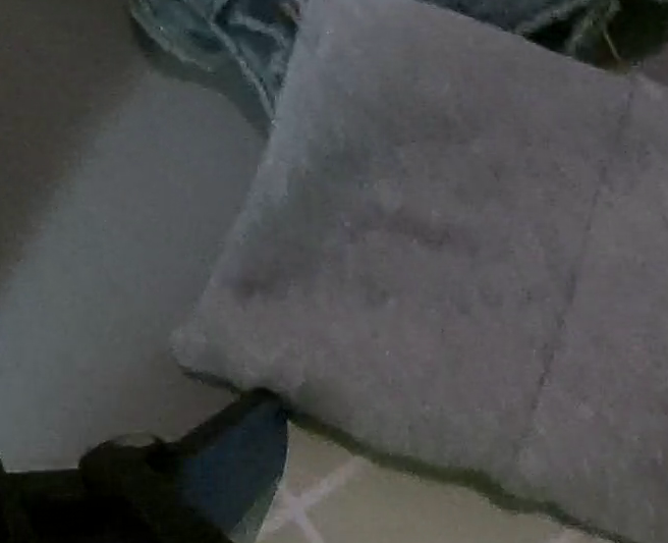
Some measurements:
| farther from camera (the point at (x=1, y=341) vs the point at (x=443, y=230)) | point at (x=1, y=341) |
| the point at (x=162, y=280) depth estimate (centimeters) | 18.0 |
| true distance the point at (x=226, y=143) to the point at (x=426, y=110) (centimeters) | 6.3 |
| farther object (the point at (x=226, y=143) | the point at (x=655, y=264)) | point at (x=226, y=143) |
